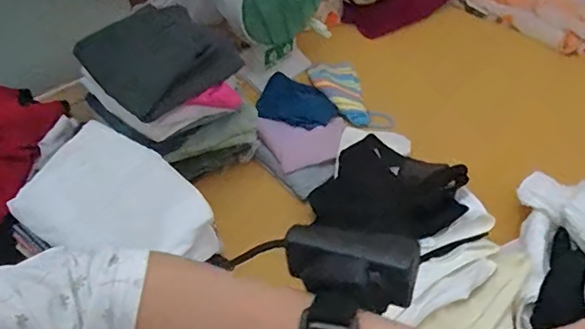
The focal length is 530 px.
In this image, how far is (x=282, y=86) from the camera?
51.02 inches

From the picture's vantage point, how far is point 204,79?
0.937 m

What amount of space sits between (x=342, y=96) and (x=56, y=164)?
733 mm

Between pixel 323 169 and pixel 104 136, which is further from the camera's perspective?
pixel 323 169

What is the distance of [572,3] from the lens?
1.587m

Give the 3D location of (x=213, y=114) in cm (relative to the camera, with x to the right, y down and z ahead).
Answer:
(-15.3, -9.5, 99.2)

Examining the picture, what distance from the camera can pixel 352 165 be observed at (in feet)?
3.710

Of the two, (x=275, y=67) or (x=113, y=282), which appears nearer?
(x=113, y=282)

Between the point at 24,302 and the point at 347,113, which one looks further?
the point at 347,113

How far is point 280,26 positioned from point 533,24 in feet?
2.651

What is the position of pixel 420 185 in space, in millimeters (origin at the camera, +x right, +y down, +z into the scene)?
(252, 42, 1079)

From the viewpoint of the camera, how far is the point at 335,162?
1156 mm

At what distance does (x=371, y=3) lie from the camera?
152.6 centimetres

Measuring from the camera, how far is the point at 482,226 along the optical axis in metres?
1.029

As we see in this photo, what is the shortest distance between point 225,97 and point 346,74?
496mm

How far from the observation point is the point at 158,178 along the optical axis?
0.834 meters

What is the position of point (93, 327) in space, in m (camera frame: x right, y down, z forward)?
(-0.102, 0.083, 0.263)

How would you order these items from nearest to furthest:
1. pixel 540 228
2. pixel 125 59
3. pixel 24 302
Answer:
pixel 24 302 → pixel 125 59 → pixel 540 228

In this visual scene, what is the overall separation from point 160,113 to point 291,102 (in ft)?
1.330

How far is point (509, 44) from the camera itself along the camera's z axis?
5.199ft

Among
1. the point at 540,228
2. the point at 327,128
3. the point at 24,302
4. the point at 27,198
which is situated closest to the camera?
the point at 24,302

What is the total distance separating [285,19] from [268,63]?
0.438 ft

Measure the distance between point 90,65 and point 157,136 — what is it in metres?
0.184
